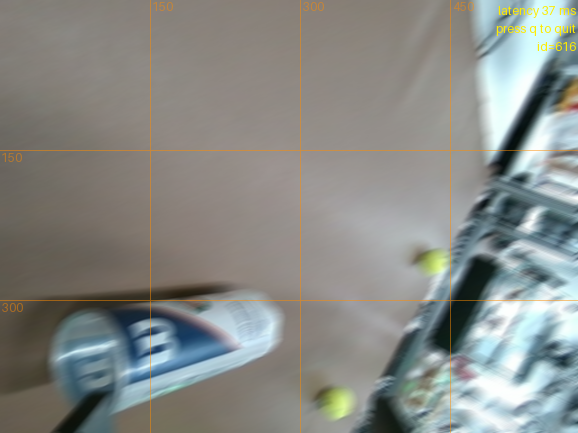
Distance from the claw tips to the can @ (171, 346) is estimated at 166 mm.
